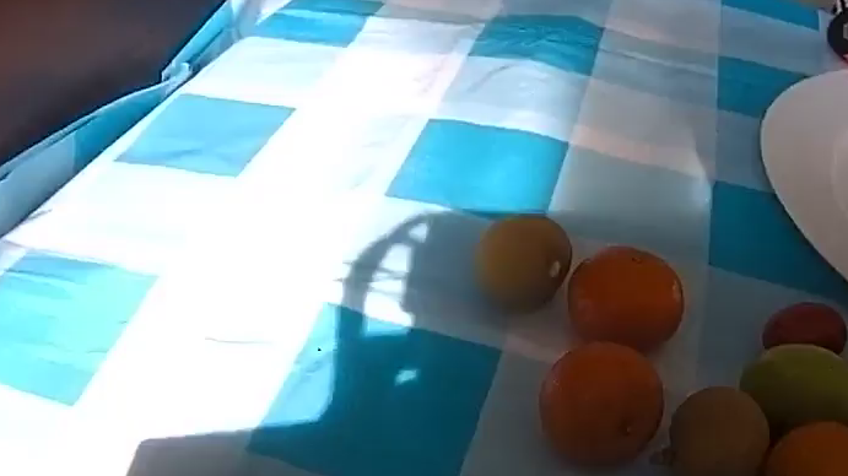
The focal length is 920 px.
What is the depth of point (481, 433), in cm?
24.1
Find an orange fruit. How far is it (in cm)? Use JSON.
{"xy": [599, 394], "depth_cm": 21.7}
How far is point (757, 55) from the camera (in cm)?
38.5
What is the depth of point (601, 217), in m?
0.30
